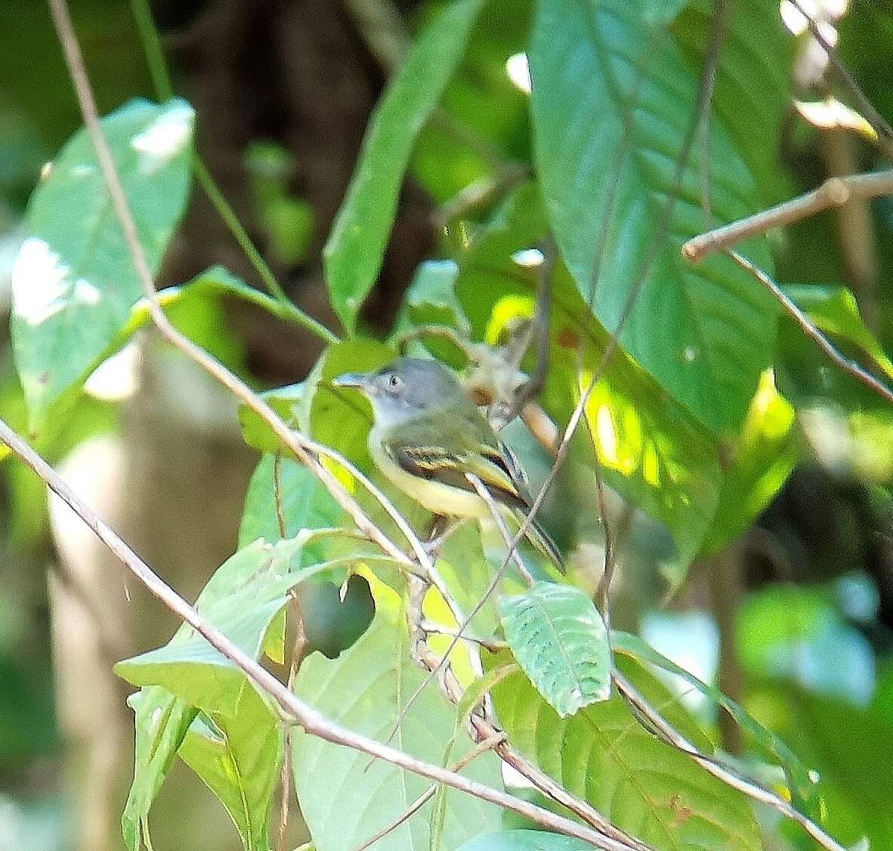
From the camera, how far is the small bird?
(A) 0.386 meters
(B) 0.181 meters
(C) 0.085 meters
(D) 0.823 meters

(D) 0.823 meters

Depth to the green leaf at column 617, row 401, please.
(A) 0.715 meters
(B) 0.396 meters
(C) 1.291 meters

(A) 0.715 meters

Say how far the green leaf at column 617, row 401 is from the small bird at column 442, row 444.
(A) 0.063 meters
(B) 0.127 meters

(B) 0.127 meters

Quick one: pixel column 412, row 623 or pixel column 229, row 161, which is farther out from the camera?
(A) pixel column 229, row 161
(B) pixel column 412, row 623

(A) pixel column 229, row 161

Depth estimate for pixel column 890, row 592, please.
(A) 1.276 meters
(B) 0.910 meters

(B) 0.910 meters

From the camera, how far is pixel column 678, row 502?
(A) 1.003 meters
(B) 0.698 meters

(B) 0.698 meters

how far is pixel column 678, row 502 from pixel column 229, row 161 in real life
(A) 0.206 meters
(B) 0.403 meters

(B) 0.403 meters

What's the as-the-crow-flies distance from pixel column 890, row 592 to pixel column 412, row 623?
(A) 0.267 meters
(B) 0.135 meters
(C) 0.374 meters
(D) 0.190 meters

(C) 0.374 meters

